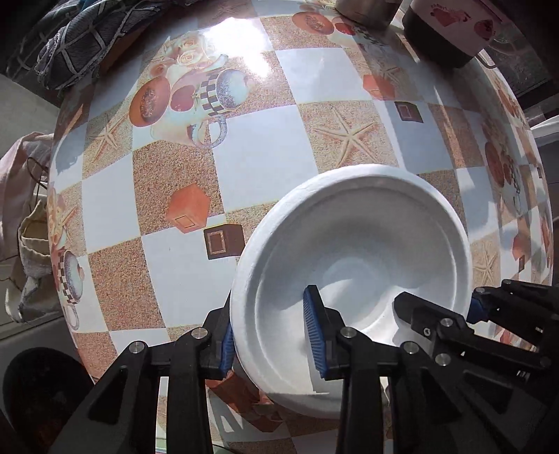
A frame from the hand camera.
What's the distance to point (172, 191) from the camera position (cm)? -> Around 12.6cm
Judging by depth only, is point (368, 203) nearer to the viewer than point (173, 182)? -> Yes
what is distance of point (422, 176) to the camera
Report lengths in cm. -> Around 12.6cm
I want to know how far point (306, 177) is from point (172, 191). Report lengths in cm. -> Around 8.6cm
Let me know the depth of point (306, 177). Report lengths in cm. -> Around 12.6cm
Camera distance of point (314, 284) (cm)? -> Around 12.0cm
